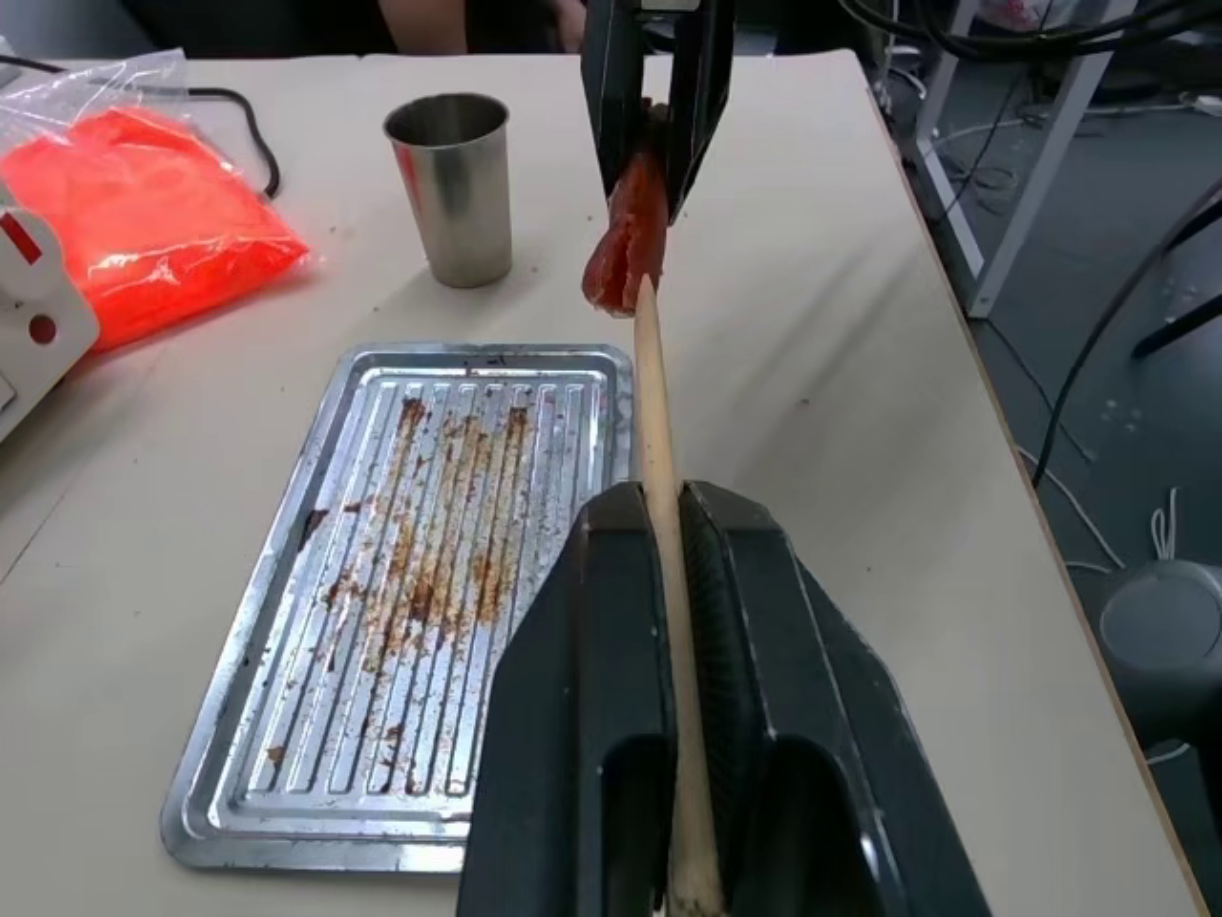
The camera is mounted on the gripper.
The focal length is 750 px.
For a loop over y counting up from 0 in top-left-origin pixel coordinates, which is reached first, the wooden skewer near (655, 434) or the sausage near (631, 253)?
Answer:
the sausage
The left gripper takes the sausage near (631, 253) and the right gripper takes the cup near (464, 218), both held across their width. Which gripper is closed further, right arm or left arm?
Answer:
left arm
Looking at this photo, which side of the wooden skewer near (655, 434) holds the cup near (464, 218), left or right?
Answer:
left
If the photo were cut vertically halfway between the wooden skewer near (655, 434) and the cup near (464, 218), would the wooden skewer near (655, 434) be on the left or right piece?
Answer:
right
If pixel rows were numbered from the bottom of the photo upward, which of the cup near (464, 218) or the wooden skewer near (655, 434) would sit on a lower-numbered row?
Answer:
the wooden skewer
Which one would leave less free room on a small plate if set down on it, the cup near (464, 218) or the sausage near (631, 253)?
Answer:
the cup
